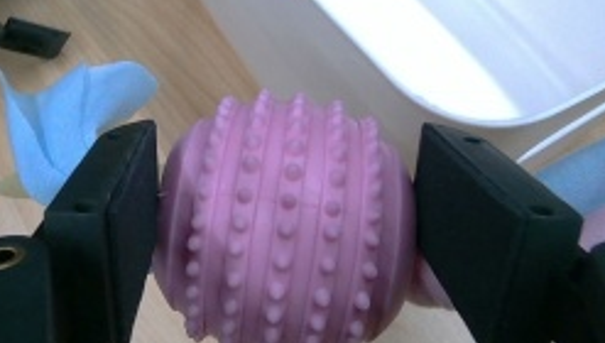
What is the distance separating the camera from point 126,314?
77 millimetres

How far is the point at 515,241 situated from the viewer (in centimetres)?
7.6

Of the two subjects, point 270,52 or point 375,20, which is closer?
point 270,52

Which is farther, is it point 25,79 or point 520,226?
point 25,79

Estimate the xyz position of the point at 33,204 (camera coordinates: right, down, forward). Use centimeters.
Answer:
(-16.0, 2.0, 30.2)

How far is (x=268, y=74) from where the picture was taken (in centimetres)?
29.5

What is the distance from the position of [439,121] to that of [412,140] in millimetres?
23

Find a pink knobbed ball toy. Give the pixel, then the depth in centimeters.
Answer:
[282,229], 9.1 centimeters

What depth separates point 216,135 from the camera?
9.9cm

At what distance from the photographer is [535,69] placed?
33.9 cm

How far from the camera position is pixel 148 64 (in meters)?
0.344

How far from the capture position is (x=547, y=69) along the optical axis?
33.6 cm

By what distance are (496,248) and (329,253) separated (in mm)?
26

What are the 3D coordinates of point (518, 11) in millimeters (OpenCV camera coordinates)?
(134, -101, 345)

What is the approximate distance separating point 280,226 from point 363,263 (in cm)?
1.6

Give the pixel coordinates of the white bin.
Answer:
[461,101]

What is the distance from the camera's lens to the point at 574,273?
0.253 feet
